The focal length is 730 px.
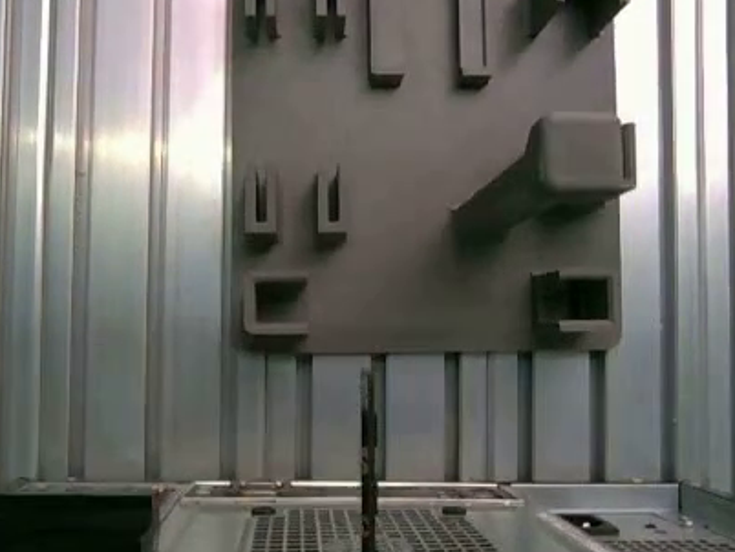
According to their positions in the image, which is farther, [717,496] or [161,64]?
[161,64]

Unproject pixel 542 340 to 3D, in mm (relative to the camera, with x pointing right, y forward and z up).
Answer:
(92, 390, -35)

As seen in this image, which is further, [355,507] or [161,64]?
[161,64]

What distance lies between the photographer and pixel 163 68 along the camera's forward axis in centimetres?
39.3

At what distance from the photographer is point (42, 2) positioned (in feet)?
1.268

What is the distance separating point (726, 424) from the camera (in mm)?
401

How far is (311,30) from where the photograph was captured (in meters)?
0.394

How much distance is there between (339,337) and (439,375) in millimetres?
58

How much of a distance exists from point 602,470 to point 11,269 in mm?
332

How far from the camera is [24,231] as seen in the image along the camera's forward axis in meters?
0.373

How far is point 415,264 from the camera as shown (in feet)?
1.268

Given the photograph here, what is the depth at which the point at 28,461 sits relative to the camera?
36.0cm

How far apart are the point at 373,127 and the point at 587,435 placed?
20.2cm

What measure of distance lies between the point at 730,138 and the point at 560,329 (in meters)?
0.164

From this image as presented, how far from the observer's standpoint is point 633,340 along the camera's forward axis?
15.77 inches

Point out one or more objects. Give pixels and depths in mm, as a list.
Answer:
- tray [419, 227]: 388 mm

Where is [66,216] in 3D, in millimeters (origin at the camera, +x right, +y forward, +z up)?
(-159, 376, 31)

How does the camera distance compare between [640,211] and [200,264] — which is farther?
[640,211]
